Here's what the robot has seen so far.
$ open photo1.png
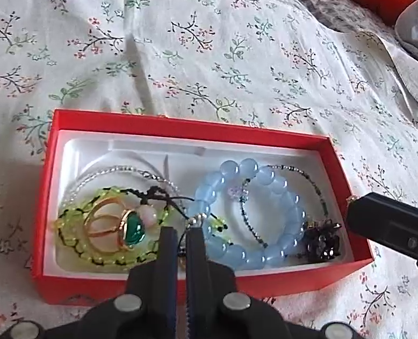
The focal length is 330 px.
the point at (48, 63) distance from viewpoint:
270 millimeters
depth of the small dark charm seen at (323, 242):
176 millimeters
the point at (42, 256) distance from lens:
125 millimeters
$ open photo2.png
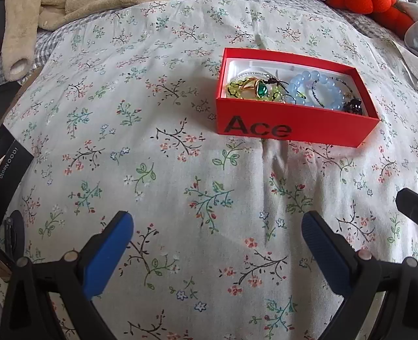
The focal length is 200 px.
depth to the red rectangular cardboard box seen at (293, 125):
187 millimeters
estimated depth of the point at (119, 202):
183 millimeters
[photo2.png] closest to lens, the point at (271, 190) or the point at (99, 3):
The point at (271, 190)
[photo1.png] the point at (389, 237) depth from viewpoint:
133 millimeters
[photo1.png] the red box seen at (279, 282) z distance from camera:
164 millimeters
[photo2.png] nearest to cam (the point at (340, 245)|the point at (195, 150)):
The point at (340, 245)
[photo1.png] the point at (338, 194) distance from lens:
205 millimeters
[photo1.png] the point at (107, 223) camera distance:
147 millimeters
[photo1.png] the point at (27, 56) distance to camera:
268 millimeters
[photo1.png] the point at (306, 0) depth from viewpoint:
630 millimeters
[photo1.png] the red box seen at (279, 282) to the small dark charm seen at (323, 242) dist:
35 millimeters
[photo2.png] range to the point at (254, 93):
186 millimeters
